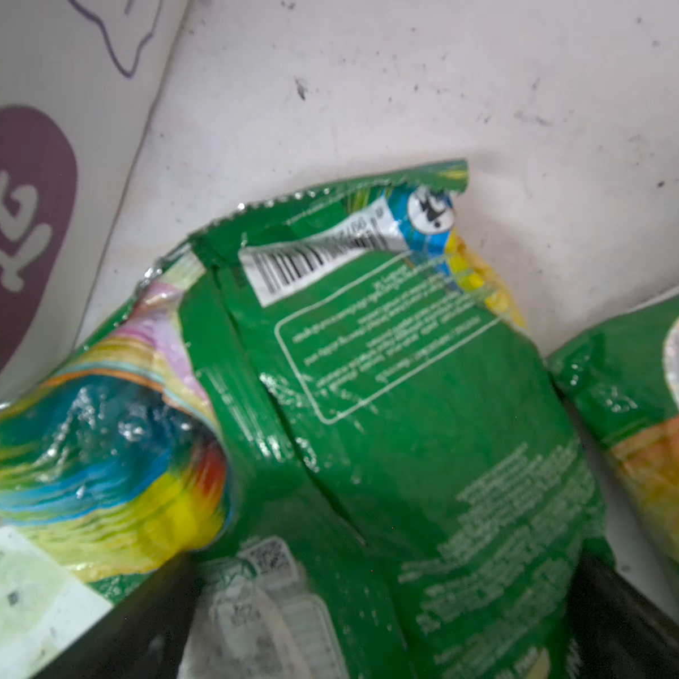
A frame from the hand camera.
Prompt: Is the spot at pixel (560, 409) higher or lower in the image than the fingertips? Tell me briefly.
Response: The spot at pixel (560, 409) is higher in the image.

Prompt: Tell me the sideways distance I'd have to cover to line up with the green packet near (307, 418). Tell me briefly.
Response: About 0.015 metres left.

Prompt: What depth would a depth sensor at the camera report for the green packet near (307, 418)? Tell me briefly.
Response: Roughly 0.072 metres.

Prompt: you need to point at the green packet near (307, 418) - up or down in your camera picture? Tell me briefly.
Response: Needs to go up.

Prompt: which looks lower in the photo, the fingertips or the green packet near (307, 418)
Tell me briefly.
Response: In the photo, the fingertips appear lower than the green packet near (307, 418).

